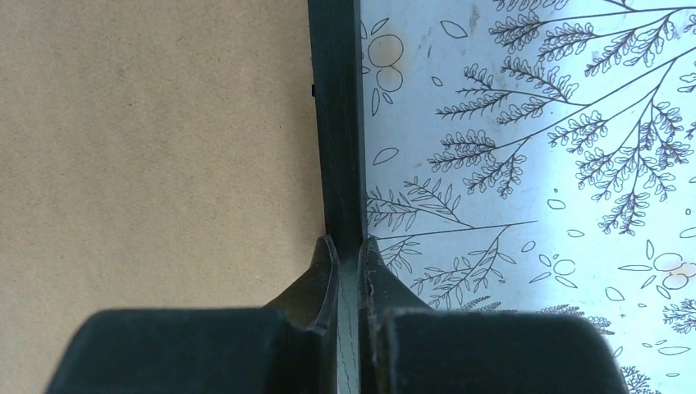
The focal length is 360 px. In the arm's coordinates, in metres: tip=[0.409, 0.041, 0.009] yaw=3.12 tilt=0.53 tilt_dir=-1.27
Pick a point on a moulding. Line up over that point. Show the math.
Moulding: at (336, 122)
Spot straight below the gripper: (353, 235)
Error right in the picture: about -0.005 m
Error up in the picture: about 0.051 m
Picture right, in the arm's axes = (cos(yaw), sin(yaw)) = (cos(3.12), sin(3.12)) = (-1.000, 0.022)
Picture up, in the arm's axes = (-sin(yaw), cos(yaw)) = (-0.022, -1.000)
Move = error right * picture right + error up * picture up = -0.005 * (-1.000, 0.022) + 0.051 * (-0.022, -1.000) = (0.004, -0.051) m
Goal = tip + move = (0.409, 0.041) + (0.004, -0.051) = (0.413, -0.010) m
Distance to move = sqrt(0.004^2 + (-0.051)^2) = 0.051 m
Already lined up (within 0.02 m)? 0.051 >= 0.02, so no
